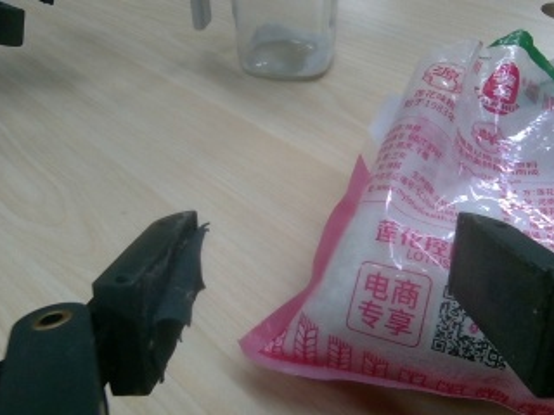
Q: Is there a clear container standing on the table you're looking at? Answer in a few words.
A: Yes, there is.
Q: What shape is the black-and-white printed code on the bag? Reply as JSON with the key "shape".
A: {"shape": "square"}
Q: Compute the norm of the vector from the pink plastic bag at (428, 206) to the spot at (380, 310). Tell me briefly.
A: About 4.5 cm, straight-line.
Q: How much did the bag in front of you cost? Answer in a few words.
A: Can't tell from the photo.
